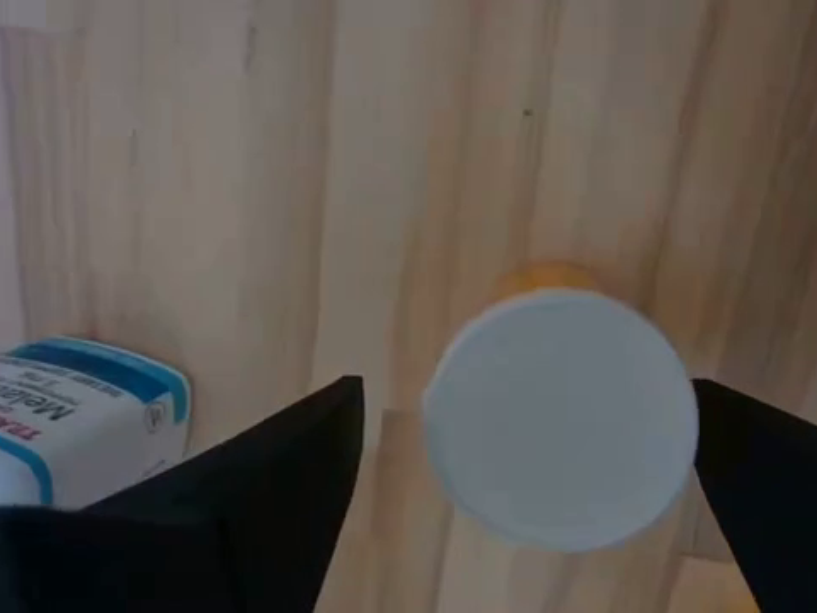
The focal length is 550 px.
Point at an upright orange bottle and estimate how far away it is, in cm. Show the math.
Position in the image: (562, 414)
Edge pixels: (454, 336), (670, 504)
Span in pixels = sqrt((670 - 454)^2 + (504 - 336)^2) = 274 px
True span ≈ 4.4 cm
Distance from the camera = focal length * true span / span in pixels = 550 * 4.4 / 274 = 8.8 cm
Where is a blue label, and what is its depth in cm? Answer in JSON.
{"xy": [57, 418], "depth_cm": 12.8}
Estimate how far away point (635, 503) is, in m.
0.089
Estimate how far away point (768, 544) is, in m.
0.083
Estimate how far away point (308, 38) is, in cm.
14.1
